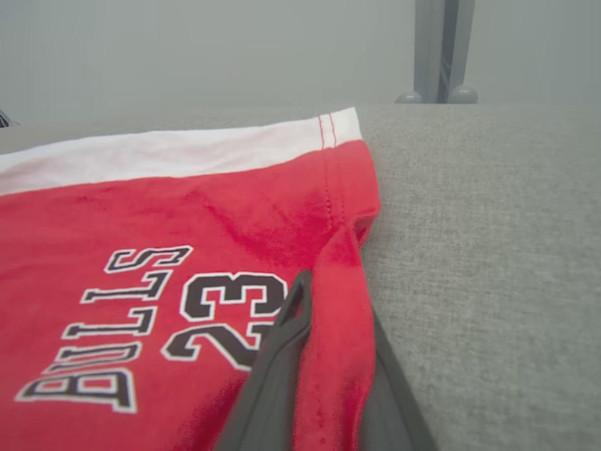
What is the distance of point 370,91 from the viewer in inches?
19.01

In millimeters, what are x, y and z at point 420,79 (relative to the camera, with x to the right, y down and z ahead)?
(171, -209, 442)

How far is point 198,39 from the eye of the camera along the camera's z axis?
526mm

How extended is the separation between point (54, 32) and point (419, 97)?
68.2cm

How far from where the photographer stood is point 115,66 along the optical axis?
0.626 metres

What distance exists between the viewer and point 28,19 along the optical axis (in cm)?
61.2

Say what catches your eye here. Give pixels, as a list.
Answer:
- shorts (78,219)

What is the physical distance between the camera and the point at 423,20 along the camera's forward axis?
394 mm

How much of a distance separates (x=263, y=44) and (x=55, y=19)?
41.4cm

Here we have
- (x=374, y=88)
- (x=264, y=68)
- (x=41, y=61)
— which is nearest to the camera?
(x=374, y=88)

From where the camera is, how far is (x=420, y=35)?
0.407 meters

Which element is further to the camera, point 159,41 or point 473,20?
point 159,41

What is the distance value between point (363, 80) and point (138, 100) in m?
0.472

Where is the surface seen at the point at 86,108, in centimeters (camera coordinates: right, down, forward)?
(-49.2, -26.7, 74.9)

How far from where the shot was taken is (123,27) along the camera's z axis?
55.7cm

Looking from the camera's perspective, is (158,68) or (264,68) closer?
(264,68)

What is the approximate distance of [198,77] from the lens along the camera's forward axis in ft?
1.903
